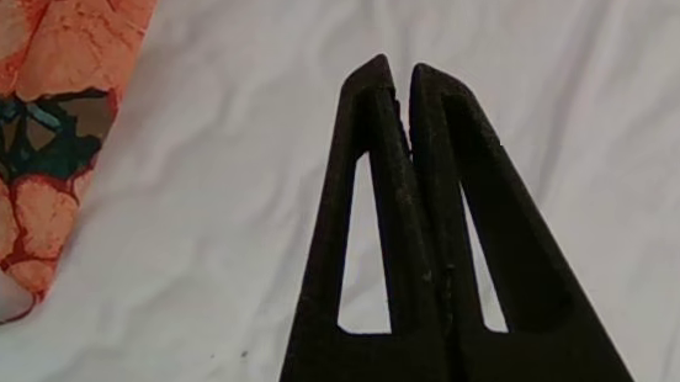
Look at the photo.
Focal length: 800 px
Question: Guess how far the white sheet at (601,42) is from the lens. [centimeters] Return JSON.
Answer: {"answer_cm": 56.6}

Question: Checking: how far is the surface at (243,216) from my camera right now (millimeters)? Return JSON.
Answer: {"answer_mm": 486}

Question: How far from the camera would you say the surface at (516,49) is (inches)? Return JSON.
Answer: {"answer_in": 21.6}

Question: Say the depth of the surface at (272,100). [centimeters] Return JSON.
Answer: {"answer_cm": 50.5}

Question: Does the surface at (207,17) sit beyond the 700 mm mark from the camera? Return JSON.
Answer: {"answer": false}

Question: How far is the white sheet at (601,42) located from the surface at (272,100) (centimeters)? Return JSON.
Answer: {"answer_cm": 24.7}

